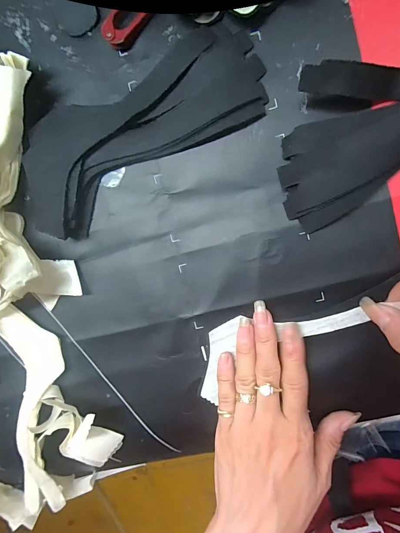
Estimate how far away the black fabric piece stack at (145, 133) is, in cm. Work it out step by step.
Edge pixels: (25, 216), (257, 56)
Physical size ≈ 20.7 cm
Apparent size = √((257 - 25)² + (216 - 56)²) = 282 px
Focal length ≈ 300 px
Distance from the camera = focal length · physical size / apparent size = 300 · 20.7 / 282 = 22.0 cm
